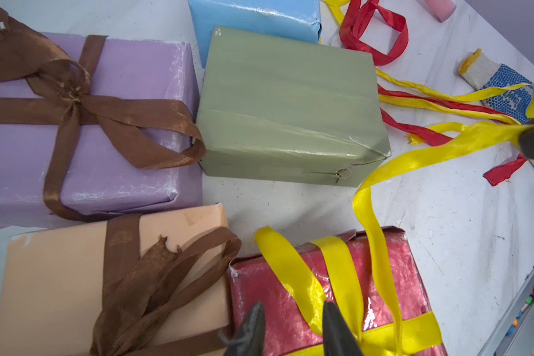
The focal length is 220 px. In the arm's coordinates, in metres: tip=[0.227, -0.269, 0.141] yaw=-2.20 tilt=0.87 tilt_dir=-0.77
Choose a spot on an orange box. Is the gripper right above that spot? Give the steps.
Orange box: pixel (53, 268)
Going straight down, the gripper lands at: (286, 305)
Gap right in the picture ≈ -0.143 m
Gap up in the picture ≈ 0.021 m
Picture right, in the arm's axes = (cos(yaw), sin(yaw)) = (cos(-2.20), sin(-2.20)) = (-0.589, -0.808)
Picture up, in the arm's axes = (-sin(yaw), cos(yaw)) = (0.808, -0.589)
Move = gap right × picture right + gap up × picture up = -0.143 × (-0.589, -0.808) + 0.021 × (0.808, -0.589) = (0.101, 0.103) m
New position = tip + move = (0.227, -0.269) + (0.101, 0.103) = (0.328, -0.166) m
Distance to move = √(0.101² + 0.103²) = 0.144 m
Lined up (within 0.02 m)? 0.144 ≥ 0.02, so no
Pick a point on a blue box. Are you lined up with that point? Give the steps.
Blue box: pixel (253, 16)
Going straight down, the gripper lands at: (286, 305)
Gap right in the picture ≈ -0.037 m
Gap up in the picture ≈ 0.244 m
Picture right, in the arm's axes = (cos(yaw), sin(yaw)) = (cos(-2.20), sin(-2.20)) = (-0.589, -0.808)
Picture up, in the arm's axes = (-sin(yaw), cos(yaw)) = (0.808, -0.589)
Move = gap right × picture right + gap up × picture up = -0.037 × (-0.589, -0.808) + 0.244 × (0.808, -0.589) = (0.219, -0.114) m
New position = tip + move = (0.227, -0.269) + (0.219, -0.114) = (0.446, -0.383) m
Distance to move = √(0.219² + (-0.114)²) = 0.247 m
Lined up (within 0.02 m)? 0.247 ≥ 0.02, so no
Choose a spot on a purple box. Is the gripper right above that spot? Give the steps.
Purple box: pixel (133, 74)
Going straight down, the gripper lands at: (286, 305)
Gap right in the picture ≈ -0.122 m
Gap up in the picture ≈ 0.155 m
Picture right, in the arm's axes = (cos(yaw), sin(yaw)) = (cos(-2.20), sin(-2.20)) = (-0.589, -0.808)
Picture up, in the arm's axes = (-sin(yaw), cos(yaw)) = (0.808, -0.589)
Move = gap right × picture right + gap up × picture up = -0.122 × (-0.589, -0.808) + 0.155 × (0.808, -0.589) = (0.197, 0.007) m
New position = tip + move = (0.227, -0.269) + (0.197, 0.007) = (0.424, -0.262) m
Distance to move = √(0.197² + 0.007²) = 0.197 m
Lined up (within 0.02 m)? 0.197 ≥ 0.02, so no
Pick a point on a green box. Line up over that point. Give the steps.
Green box: pixel (287, 100)
Going straight down, the gripper lands at: (286, 305)
Gap right in the picture ≈ 0.000 m
Gap up in the picture ≈ 0.160 m
Picture right, in the arm's axes = (cos(yaw), sin(yaw)) = (cos(-2.20), sin(-2.20)) = (-0.589, -0.808)
Picture up, in the arm's axes = (-sin(yaw), cos(yaw)) = (0.808, -0.589)
Move = gap right × picture right + gap up × picture up = 0.000 × (-0.589, -0.808) + 0.160 × (0.808, -0.589) = (0.129, -0.094) m
New position = tip + move = (0.227, -0.269) + (0.129, -0.094) = (0.356, -0.363) m
Distance to move = √(0.129² + (-0.094)²) = 0.160 m
Lined up before the move (within 0.02 m)? 0.160 ≥ 0.02, so no
